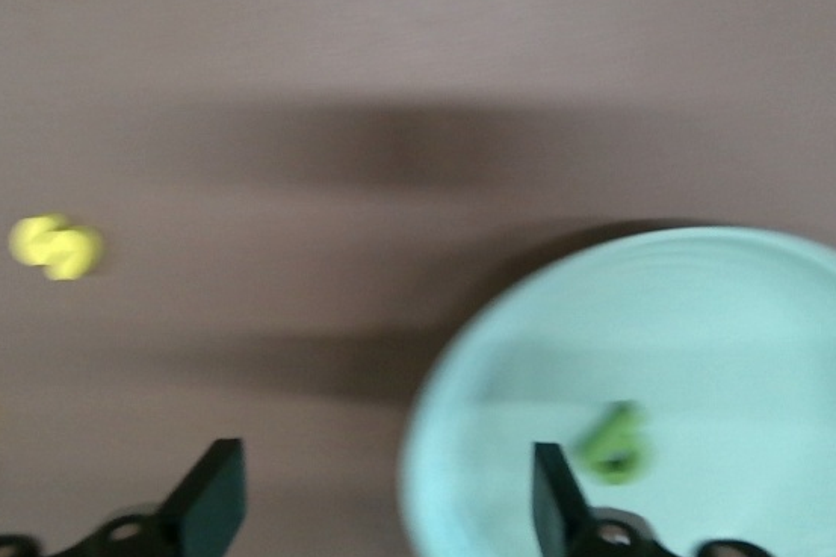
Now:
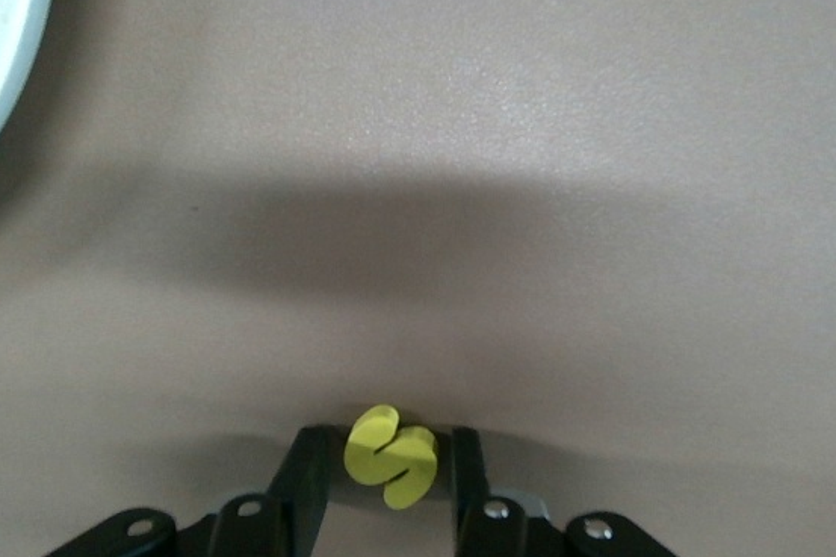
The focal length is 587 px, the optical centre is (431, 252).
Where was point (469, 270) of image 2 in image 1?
[85, 108]
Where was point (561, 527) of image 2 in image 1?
on the gripper
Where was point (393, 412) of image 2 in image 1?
[57, 216]
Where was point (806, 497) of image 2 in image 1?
[357, 244]
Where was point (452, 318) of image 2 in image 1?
[83, 145]
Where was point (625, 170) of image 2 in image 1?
[172, 19]
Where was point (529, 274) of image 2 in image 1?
[127, 106]
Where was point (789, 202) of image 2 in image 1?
[293, 27]
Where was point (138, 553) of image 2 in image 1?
on the gripper
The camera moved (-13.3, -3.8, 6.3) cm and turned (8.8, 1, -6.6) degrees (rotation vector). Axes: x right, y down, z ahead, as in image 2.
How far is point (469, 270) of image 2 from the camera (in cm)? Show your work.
Match in image 1: (85, 108)
Lens distortion: small
Without the rotation = (85, 108) rotated by (-8.8, -1, 6.6) degrees = (95, 161)
Shift in x = 95 − 469 = -374 px
Pixels from centre = 95 − 431 = -336 px
Depth = (focal length × move right − pixels from centre × move ahead) / shift = (587 × (-13.3) − (-336) × 6.3) / (-374) = (-7807.1 − (-2116.8)) / (-374) = -5690.3 / (-374) = 15.2 cm
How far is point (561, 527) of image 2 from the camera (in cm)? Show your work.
Match in image 1: it moves with the camera, so can't triangulate
Estimated depth ≈ 15.8 cm
